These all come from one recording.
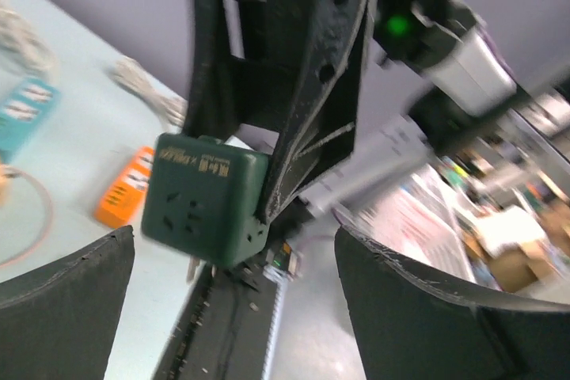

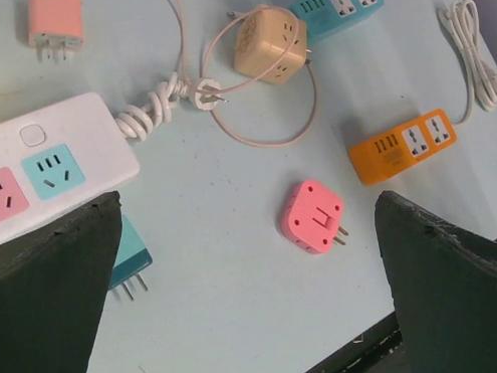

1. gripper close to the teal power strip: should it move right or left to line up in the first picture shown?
left
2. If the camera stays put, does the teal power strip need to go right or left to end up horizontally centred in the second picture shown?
left
